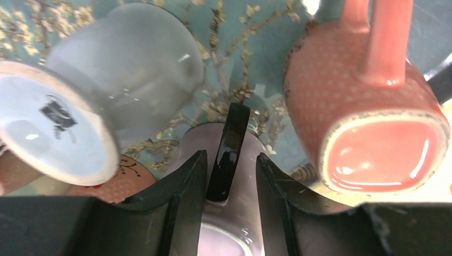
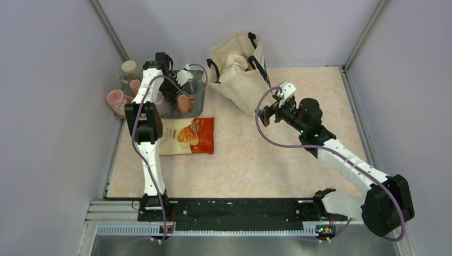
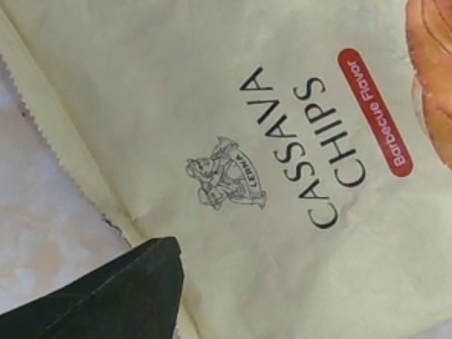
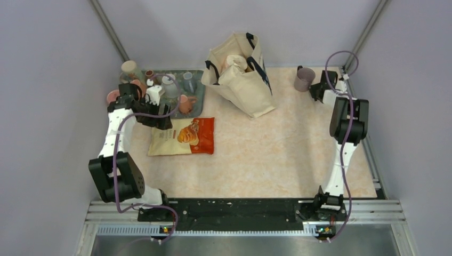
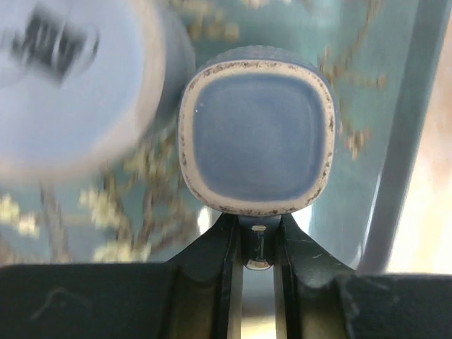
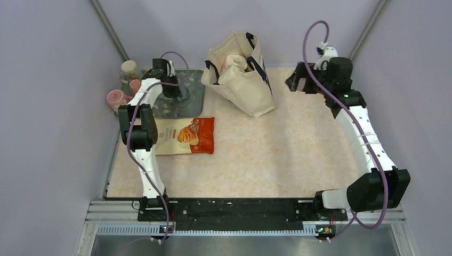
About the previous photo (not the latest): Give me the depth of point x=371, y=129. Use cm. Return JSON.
{"estimate_cm": 19.5}
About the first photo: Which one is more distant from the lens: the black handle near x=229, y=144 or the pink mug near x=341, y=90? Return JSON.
{"estimate": "black handle"}
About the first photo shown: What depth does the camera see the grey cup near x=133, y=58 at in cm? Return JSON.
{"estimate_cm": 11.7}
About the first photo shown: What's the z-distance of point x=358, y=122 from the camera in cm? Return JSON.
{"estimate_cm": 7.9}
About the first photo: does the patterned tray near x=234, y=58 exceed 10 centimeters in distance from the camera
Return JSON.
{"estimate": true}
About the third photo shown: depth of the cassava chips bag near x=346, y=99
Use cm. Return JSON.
{"estimate_cm": 23.6}
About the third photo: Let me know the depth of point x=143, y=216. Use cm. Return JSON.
{"estimate_cm": 26.8}
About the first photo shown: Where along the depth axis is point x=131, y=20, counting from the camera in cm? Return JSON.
{"estimate_cm": 13.8}
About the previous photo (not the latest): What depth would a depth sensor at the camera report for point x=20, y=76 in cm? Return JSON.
{"estimate_cm": 8.2}
